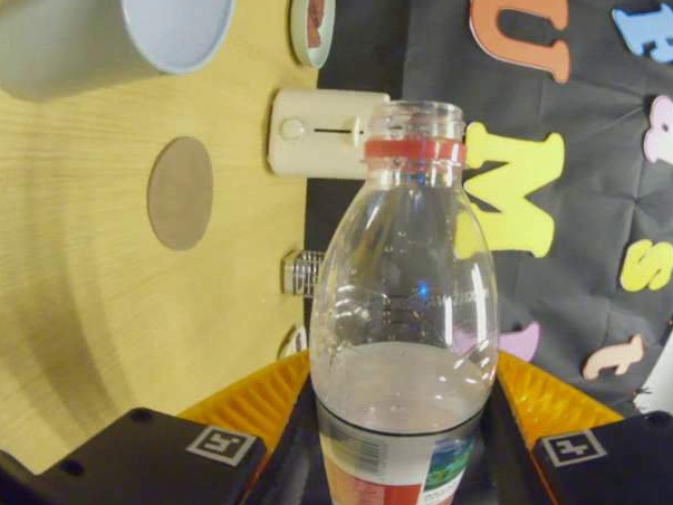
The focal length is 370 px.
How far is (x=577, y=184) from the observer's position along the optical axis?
0.782 meters

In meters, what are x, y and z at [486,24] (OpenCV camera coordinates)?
(0.331, -0.611, 0.644)

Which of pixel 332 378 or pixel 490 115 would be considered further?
pixel 490 115

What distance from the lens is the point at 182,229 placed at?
30.5 cm

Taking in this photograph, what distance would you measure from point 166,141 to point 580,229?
97.4 cm

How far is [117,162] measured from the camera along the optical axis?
0.682 feet

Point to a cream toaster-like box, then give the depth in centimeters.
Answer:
(318, 132), 43.8 centimeters

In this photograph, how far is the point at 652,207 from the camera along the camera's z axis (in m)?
0.798

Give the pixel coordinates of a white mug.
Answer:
(112, 6)

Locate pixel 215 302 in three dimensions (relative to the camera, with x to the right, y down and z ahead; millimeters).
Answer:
(-133, 64, 385)

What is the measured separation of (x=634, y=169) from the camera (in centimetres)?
75.9

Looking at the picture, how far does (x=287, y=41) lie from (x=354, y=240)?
1.698 ft

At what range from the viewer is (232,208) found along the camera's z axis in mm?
408

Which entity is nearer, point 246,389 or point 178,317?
point 246,389

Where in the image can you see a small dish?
[313,15]

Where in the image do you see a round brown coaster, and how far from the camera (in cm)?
(181, 192), 29.5 cm

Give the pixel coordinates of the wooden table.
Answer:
(11, 263)

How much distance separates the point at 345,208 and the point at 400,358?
2.372 feet

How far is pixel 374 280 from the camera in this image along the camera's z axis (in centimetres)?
9.6

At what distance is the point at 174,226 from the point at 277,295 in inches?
12.82

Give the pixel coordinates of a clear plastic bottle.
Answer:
[404,285]

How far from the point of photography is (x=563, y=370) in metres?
0.992

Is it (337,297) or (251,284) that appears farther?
(251,284)
